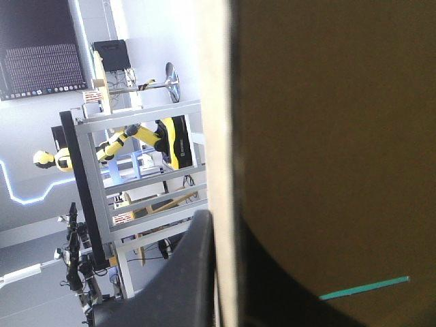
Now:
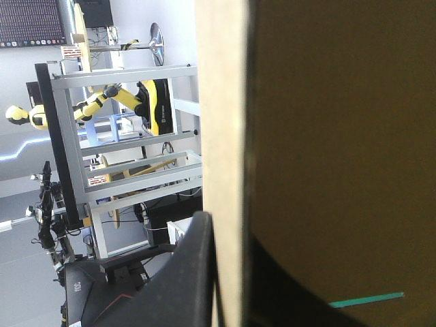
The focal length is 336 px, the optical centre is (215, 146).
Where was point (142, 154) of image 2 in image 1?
[164, 188]
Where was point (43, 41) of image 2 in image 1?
[65, 88]
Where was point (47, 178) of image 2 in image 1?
[73, 219]
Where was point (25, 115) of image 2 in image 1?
[51, 159]
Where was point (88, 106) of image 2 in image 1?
[110, 146]
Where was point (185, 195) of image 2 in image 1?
hidden
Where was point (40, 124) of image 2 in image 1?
[65, 166]
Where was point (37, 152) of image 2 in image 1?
[63, 194]
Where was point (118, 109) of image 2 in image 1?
[138, 146]
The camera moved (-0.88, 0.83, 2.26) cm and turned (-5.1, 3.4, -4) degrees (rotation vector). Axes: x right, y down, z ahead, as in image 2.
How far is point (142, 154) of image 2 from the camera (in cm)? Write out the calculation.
In image 1: (164, 188)
Lens distortion: small
Without the rotation = (164, 188) rotated by (5.1, -3.4, 4) degrees = (142, 154)
Shift in x = 142 − 142 = 0 px, too small to triangulate
Estimated depth ≈ 408.8 cm
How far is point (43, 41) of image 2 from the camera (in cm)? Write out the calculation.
In image 1: (65, 88)
Lens distortion: small
Without the rotation = (65, 88) rotated by (5.1, -3.4, 4) degrees = (43, 43)
Shift in y = 43 − 41 = 2 px, too small to triangulate
Estimated depth ≈ 527.4 cm
